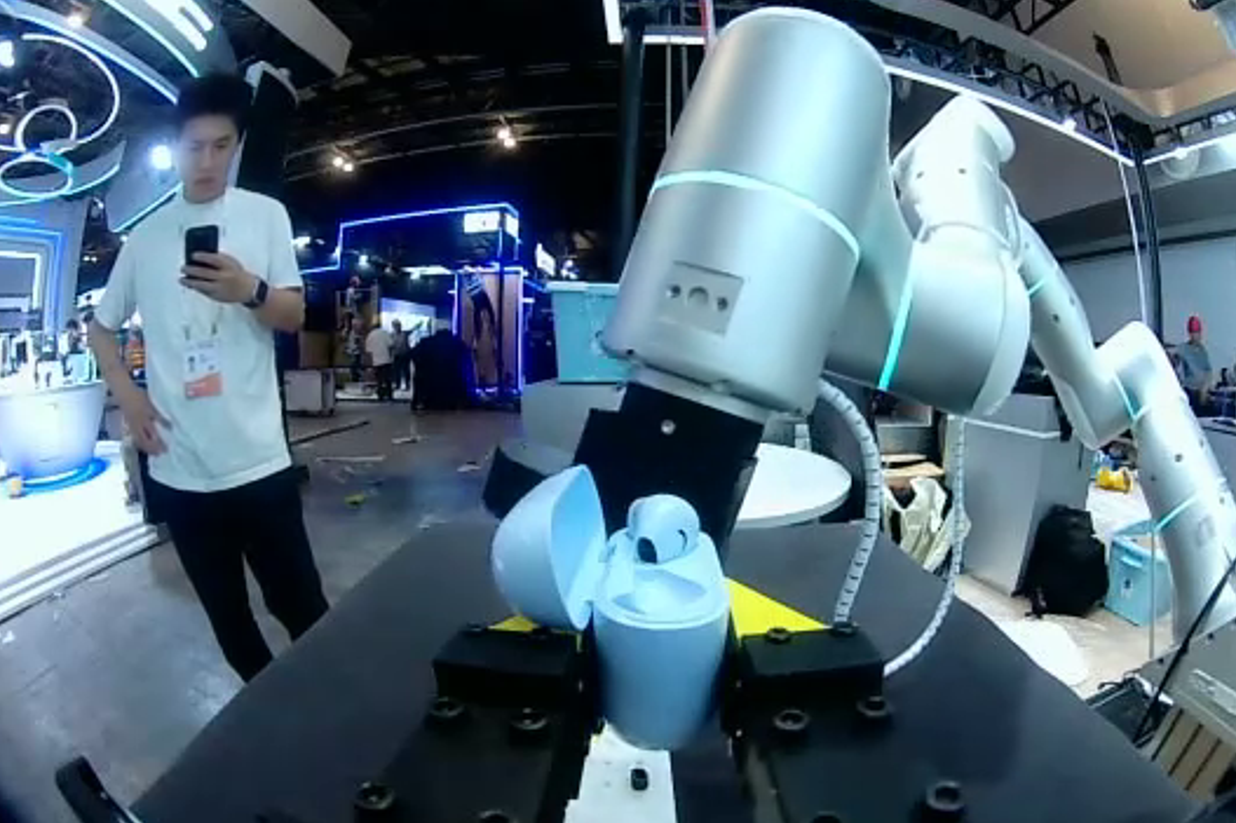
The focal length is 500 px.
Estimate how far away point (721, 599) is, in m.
0.090
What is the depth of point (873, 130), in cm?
17.9
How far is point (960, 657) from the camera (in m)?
0.335
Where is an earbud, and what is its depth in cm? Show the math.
Location: (664, 528)
Edge pixels: (652, 495), (674, 559)
Size in the image = √((674 − 652)² + (559 − 495)²) = 68 px
True size ≈ 1.4 cm
Depth = focal length × true size / size in the image = 500 × 1.4 / 68 = 10.3 cm
